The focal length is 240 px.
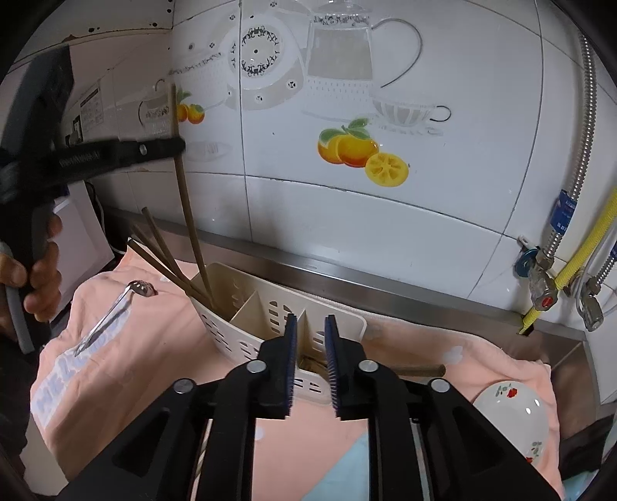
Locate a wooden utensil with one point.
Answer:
(420,371)

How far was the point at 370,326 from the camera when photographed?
0.323 m

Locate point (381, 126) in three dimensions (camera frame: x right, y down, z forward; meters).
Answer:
(0.072, -0.132, 0.197)

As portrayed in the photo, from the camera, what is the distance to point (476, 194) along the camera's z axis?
19.6 cm

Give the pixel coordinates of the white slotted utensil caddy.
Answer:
(246,332)

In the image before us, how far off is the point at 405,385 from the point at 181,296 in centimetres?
42.4

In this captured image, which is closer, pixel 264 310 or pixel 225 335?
pixel 225 335

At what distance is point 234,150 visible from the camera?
27.0 centimetres

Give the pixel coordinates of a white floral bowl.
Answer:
[513,416]

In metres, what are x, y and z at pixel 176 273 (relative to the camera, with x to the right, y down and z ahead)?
(-0.136, 0.012, 0.220)

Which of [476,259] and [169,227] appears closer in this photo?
[476,259]

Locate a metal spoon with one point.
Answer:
(140,287)

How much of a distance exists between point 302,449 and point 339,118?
1.248ft

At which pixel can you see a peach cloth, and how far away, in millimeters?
(127,366), 280 millimeters

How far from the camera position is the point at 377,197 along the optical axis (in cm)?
24.6

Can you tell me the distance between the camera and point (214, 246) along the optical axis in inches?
14.03

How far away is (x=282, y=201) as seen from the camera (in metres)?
0.294

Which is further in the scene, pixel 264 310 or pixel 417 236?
pixel 264 310

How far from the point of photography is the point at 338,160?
236mm

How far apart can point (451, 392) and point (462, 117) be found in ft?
0.743

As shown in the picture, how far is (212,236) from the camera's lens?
14.57 inches
